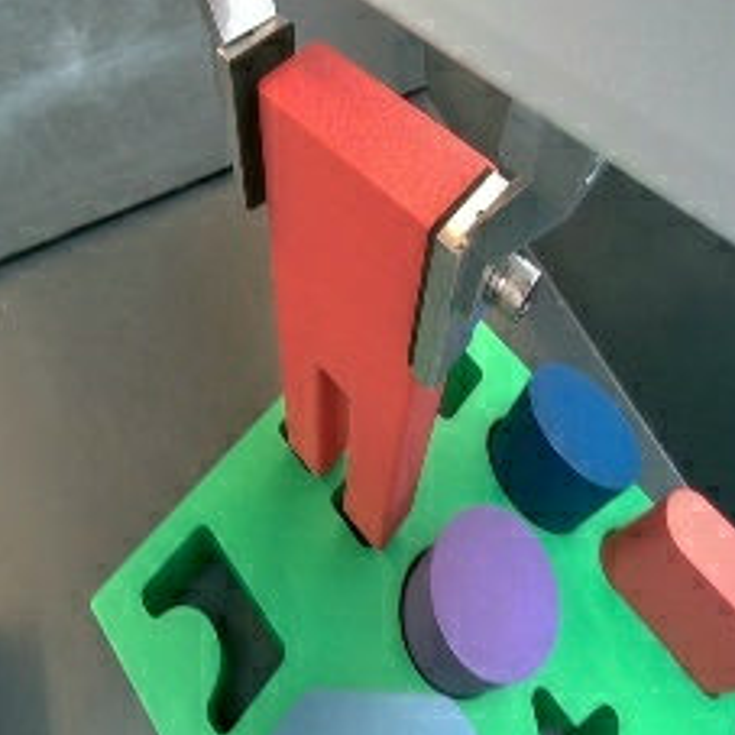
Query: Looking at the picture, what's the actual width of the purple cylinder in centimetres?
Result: About 6.0 centimetres.
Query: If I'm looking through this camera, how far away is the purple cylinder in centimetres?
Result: The purple cylinder sits about 18.8 centimetres away.
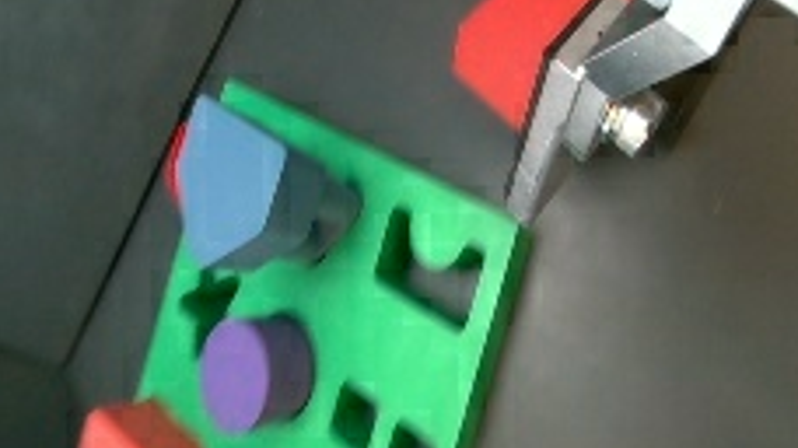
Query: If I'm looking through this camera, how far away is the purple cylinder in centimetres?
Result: The purple cylinder sits about 31.1 centimetres away.
